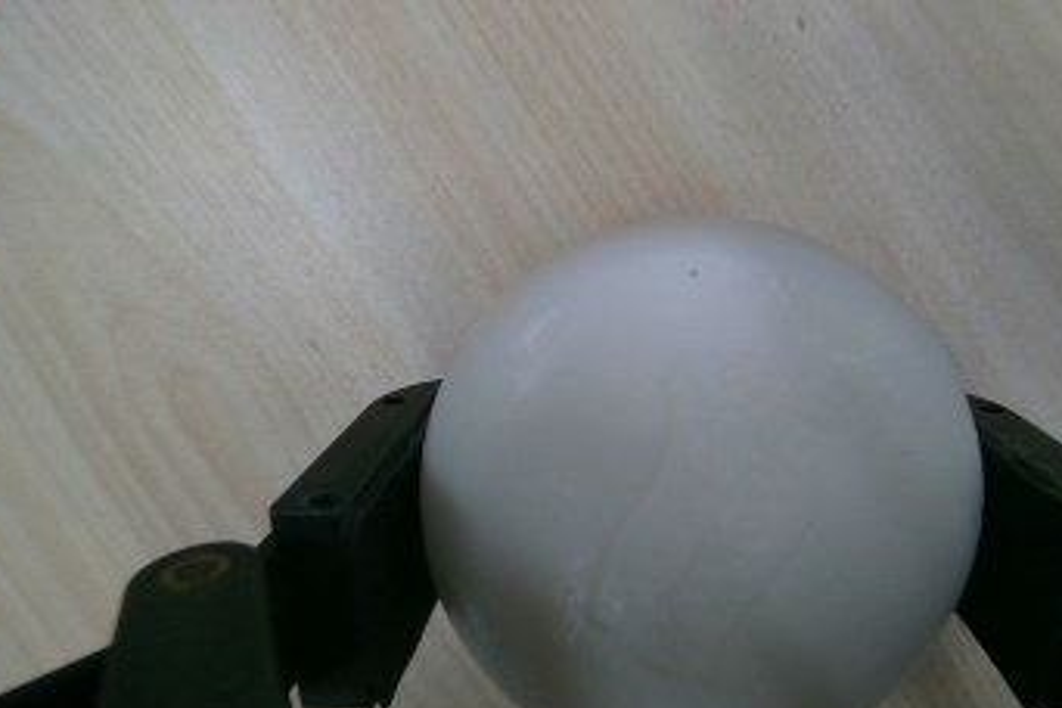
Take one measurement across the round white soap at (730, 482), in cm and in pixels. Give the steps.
Real size ≈ 6.1 cm
Endpoints: (423, 482), (979, 482)
Apparent size = 979 - 423 = 556 px
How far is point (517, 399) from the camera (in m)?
0.070
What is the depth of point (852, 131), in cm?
10.6
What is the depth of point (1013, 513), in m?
0.075
